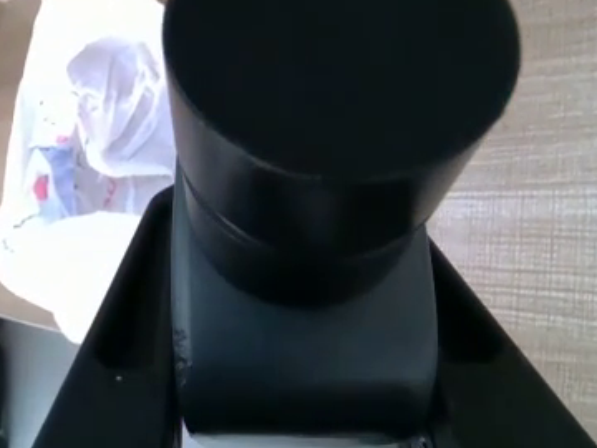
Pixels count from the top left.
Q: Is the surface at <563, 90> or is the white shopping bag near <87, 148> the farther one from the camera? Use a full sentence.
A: When the surface at <563, 90> and the white shopping bag near <87, 148> are compared by camera distance, the farther is the white shopping bag near <87, 148>.
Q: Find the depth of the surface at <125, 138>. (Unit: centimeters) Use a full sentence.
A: From the lens, the surface at <125, 138> is about 51.9 cm away.
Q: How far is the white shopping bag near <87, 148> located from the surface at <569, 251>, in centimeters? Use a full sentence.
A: In the real scene, the white shopping bag near <87, 148> and the surface at <569, 251> are separated by 42.7 cm, point to point.
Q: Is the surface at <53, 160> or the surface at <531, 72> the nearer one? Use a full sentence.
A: In this photo, of the surface at <53, 160> and the surface at <531, 72>, the one closer to the camera is the surface at <531, 72>.
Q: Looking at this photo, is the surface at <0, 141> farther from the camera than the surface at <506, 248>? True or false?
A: true
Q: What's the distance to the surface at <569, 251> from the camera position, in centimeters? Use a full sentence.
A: From where the picture was taken, the surface at <569, 251> is about 31.5 cm away.
